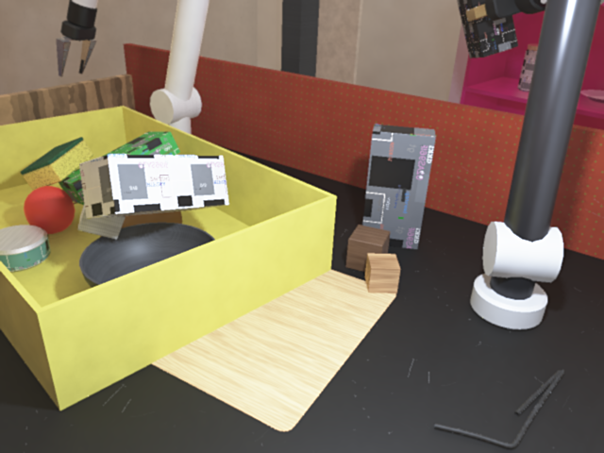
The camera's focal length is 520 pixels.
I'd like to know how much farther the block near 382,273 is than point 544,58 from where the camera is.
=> Approximately 135 mm
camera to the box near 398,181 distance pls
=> Approximately 796 mm
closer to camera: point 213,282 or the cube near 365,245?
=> Point 213,282
